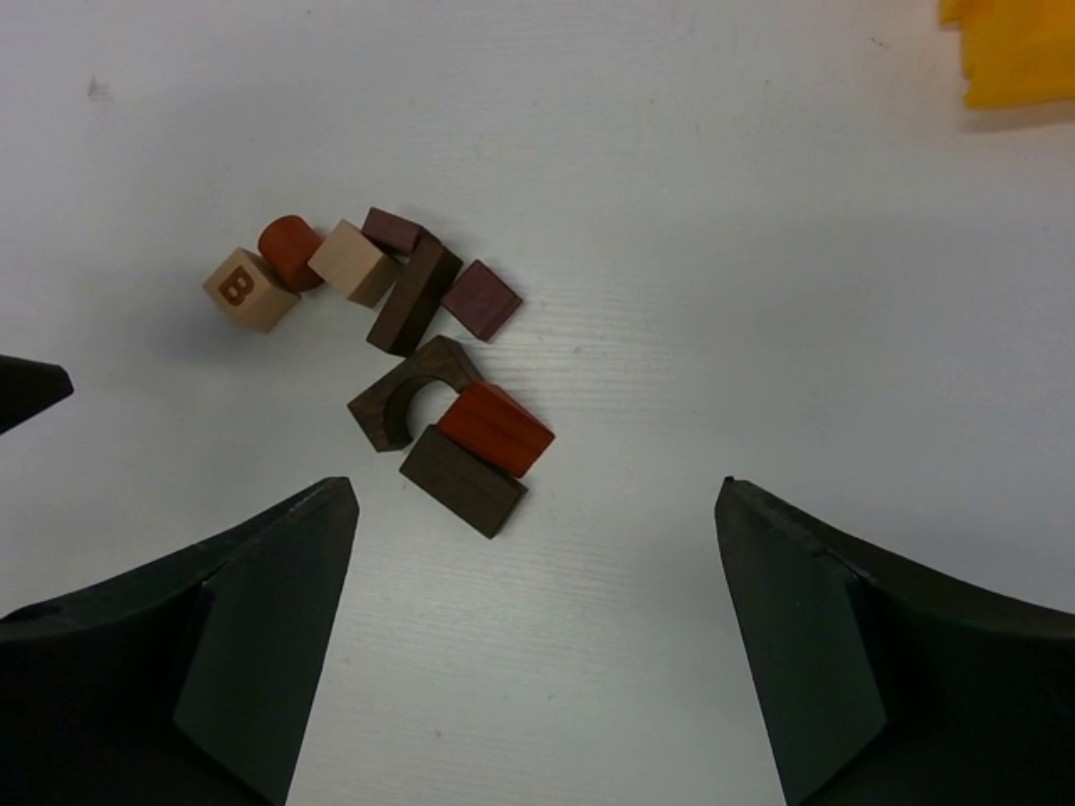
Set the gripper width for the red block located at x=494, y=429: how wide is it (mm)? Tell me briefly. In reality, the red block located at x=494, y=429 is 31 mm wide.
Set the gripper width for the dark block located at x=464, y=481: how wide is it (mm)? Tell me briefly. In reality, the dark block located at x=464, y=481 is 29 mm wide.
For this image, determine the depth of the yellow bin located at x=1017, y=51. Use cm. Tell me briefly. The camera is separated from the yellow bin located at x=1017, y=51 by 26.3 cm.
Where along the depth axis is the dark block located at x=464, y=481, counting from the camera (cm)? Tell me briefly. The distance between the lens and the dark block located at x=464, y=481 is 32.8 cm.
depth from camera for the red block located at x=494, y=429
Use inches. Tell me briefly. In this image, the depth of the red block located at x=494, y=429 is roughly 12.6 in.
